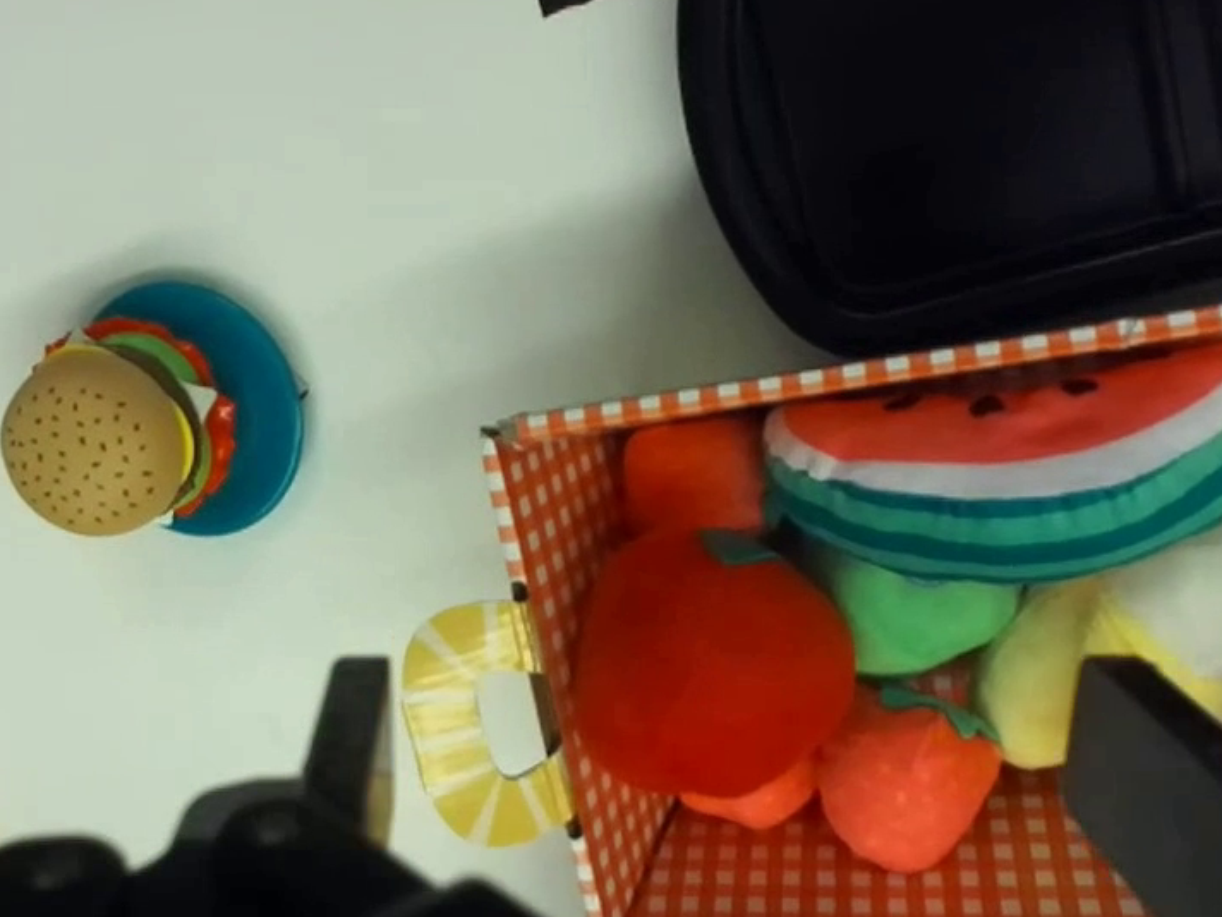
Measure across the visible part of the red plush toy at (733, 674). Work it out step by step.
True size ~ 7.9 cm
Endpoints: (582, 621), (849, 715)
Size in the image = sqrt((849 - 582)**2 + (715 - 621)**2) = 283 px
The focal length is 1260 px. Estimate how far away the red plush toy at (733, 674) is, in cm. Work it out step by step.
Depth = focal length * true size / size in the image = 1260 * 7.9 / 283 = 35.2 cm
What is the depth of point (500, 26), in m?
0.42
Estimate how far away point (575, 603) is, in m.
0.38
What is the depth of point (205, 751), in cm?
54.6
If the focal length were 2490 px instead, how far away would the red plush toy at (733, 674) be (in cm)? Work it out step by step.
Depth = focal length * true size / size in the image = 2490 * 7.9 / 283 = 69.5 cm
